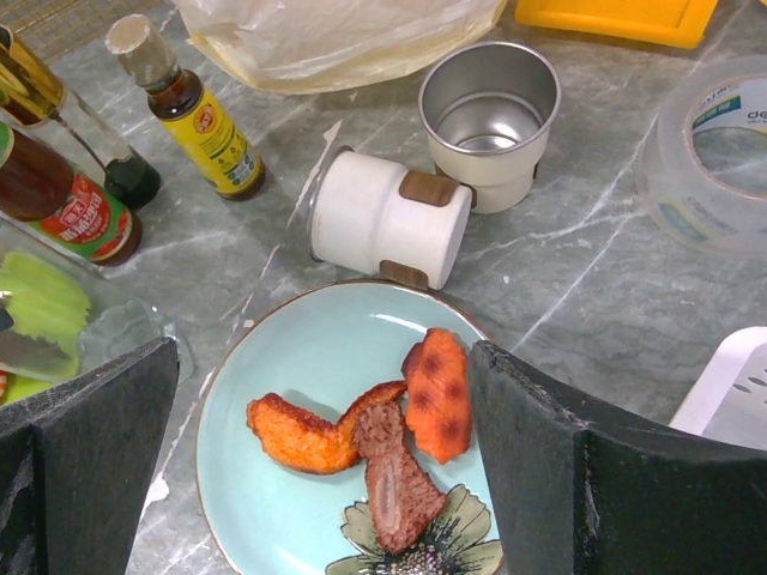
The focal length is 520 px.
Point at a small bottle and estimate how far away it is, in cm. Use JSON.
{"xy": [185, 107], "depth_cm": 31.7}
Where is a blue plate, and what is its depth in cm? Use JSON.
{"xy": [326, 346], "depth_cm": 33.9}
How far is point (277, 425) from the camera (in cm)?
30.7
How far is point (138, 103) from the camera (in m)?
0.477
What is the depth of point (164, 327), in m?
0.381
